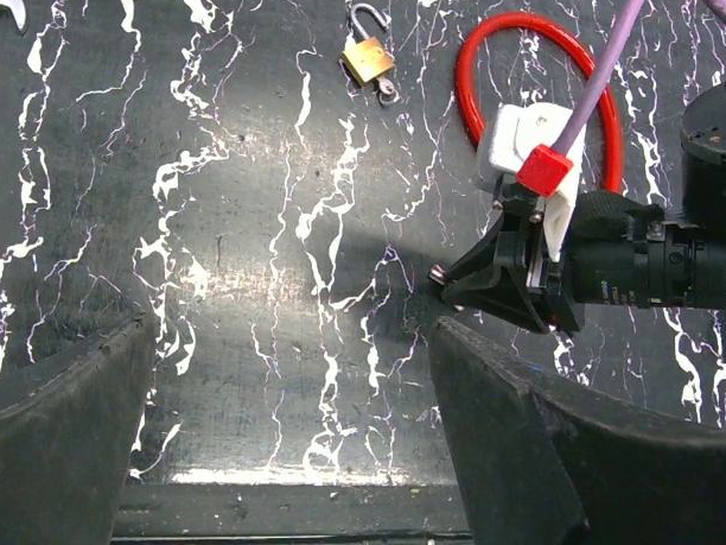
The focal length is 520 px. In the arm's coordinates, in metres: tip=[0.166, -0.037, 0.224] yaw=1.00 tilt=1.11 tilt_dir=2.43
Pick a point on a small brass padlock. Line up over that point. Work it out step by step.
Small brass padlock: pixel (368, 58)
Going straight down, the gripper lands at: (209, 355)
Offset right in the image ≈ 0.119 m
Offset up in the image ≈ 0.240 m
Image right, in the arm's axes = (cos(yaw), sin(yaw)) = (cos(1.00), sin(1.00)) = (0.540, 0.841)
Image up, in the arm's axes = (-sin(yaw), cos(yaw)) = (-0.841, 0.540)
Move = offset right · image right + offset up · image up = 0.119 · (0.540, 0.841) + 0.240 · (-0.841, 0.540) = (-0.138, 0.230) m
Goal = tip + move = (0.166, -0.037) + (-0.138, 0.230) = (0.028, 0.193) m
Length of the move = √((-0.138)² + 0.230²) = 0.268 m
Lined up before moving (within 0.02 m)? 0.268 ≥ 0.02, so no
